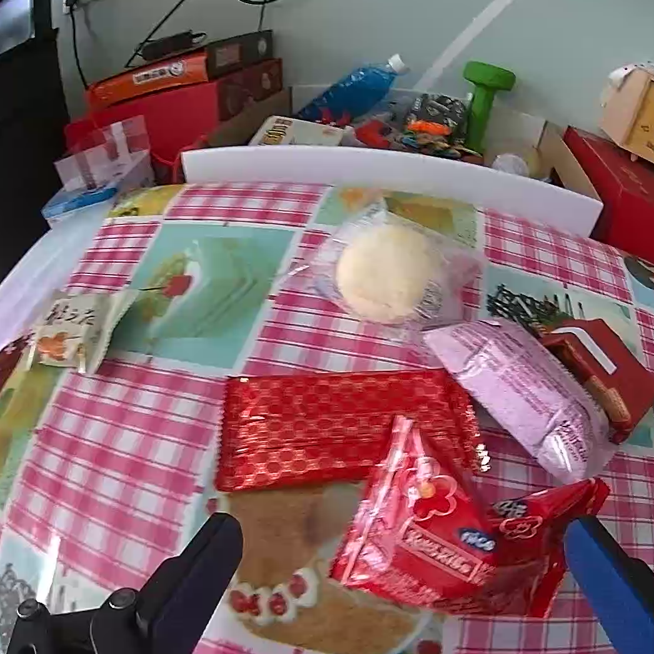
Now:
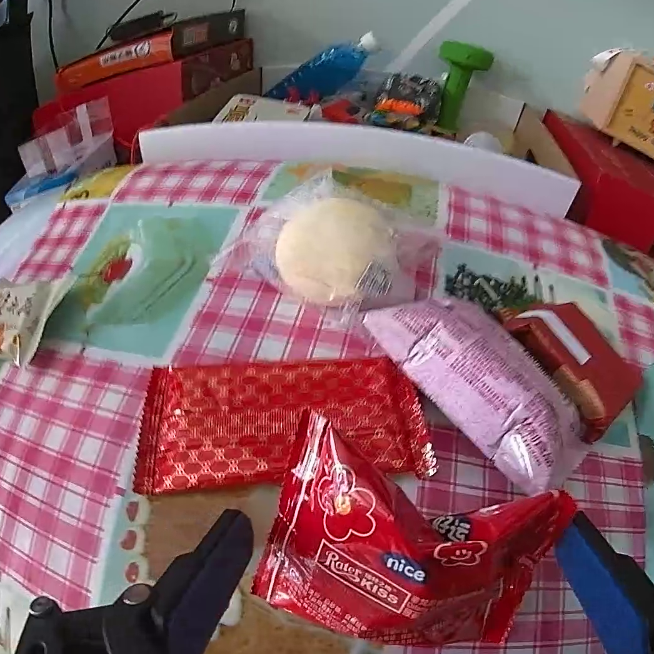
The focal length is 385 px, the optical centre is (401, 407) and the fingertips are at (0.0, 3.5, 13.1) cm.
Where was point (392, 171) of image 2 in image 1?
[428, 194]
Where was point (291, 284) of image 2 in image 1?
[352, 303]
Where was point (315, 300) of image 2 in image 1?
[375, 318]
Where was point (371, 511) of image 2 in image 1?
[451, 493]
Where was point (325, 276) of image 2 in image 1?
[385, 297]
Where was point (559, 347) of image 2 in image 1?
[590, 360]
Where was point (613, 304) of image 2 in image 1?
[636, 318]
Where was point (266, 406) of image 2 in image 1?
[338, 411]
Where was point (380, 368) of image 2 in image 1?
[437, 379]
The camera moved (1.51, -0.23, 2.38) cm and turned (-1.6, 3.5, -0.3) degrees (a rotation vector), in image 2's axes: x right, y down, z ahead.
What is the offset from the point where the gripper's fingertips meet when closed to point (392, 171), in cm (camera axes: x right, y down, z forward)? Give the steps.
Same point in image 1: (428, 194)
Lens distortion: too large to triangulate
Depth by eye ≈ 26.3 cm
Right of the camera ≈ -0.6 cm
Down from the camera ≈ -18.7 cm
Offset = (right, down, depth) - fingertips = (-0.6, -18.7, 26.3) - (0.0, 3.5, 13.1) = (-0.6, -22.2, 13.2) cm
Between the fingers? no
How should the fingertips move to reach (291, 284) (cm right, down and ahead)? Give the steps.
Same point in image 1: (352, 303)
Lens distortion: too large to triangulate
Depth by eye ≈ 17.4 cm
Right of the camera ≈ -5.3 cm
Down from the camera ≈ -6.0 cm
Offset = (right, down, depth) - fingertips = (-5.3, -6.0, 17.4) - (0.0, 3.5, 13.1) = (-5.3, -9.5, 4.3) cm
Between the fingers? no
